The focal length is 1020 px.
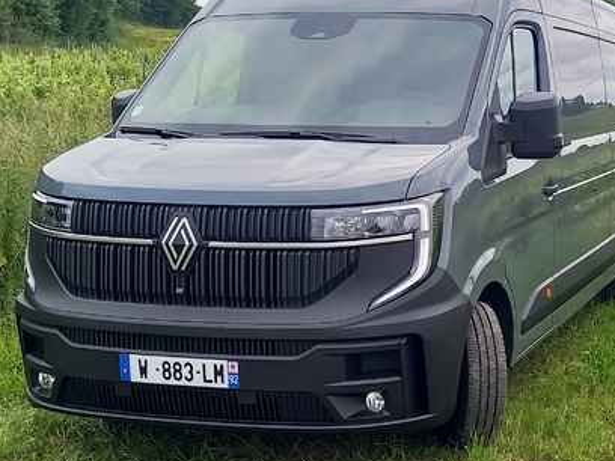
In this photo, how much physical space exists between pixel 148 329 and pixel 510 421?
1908 mm

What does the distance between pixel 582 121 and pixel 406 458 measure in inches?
99.2

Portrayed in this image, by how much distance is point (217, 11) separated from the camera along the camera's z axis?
18.0 ft

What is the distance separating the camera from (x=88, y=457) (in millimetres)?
4490

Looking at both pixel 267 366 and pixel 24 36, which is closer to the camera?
pixel 267 366

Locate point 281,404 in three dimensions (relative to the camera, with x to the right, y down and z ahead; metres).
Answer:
(-0.10, 0.66, 3.87)

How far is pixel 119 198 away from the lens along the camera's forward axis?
3.98m

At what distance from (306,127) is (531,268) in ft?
4.42

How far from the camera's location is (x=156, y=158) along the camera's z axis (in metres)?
4.29

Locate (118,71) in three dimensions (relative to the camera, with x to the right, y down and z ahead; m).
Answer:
(-4.42, -3.72, 24.20)

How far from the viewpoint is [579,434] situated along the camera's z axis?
4613 mm

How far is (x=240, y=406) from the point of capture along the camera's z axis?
12.8 ft

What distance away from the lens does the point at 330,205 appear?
374 cm

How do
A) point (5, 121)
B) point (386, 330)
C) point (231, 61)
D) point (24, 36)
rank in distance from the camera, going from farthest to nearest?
point (24, 36) → point (5, 121) → point (231, 61) → point (386, 330)

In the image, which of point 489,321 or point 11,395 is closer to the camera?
point 489,321

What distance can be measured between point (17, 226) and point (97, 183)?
10.9 ft

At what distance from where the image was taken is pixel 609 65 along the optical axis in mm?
7094

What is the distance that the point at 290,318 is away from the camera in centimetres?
376

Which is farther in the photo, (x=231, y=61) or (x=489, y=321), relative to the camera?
(x=231, y=61)

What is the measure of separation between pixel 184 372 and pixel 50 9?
80.2m

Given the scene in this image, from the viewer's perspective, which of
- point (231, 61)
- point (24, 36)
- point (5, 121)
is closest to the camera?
point (231, 61)

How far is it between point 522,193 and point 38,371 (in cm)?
231

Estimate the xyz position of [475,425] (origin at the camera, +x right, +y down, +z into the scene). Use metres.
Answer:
(0.72, 0.83, 4.31)
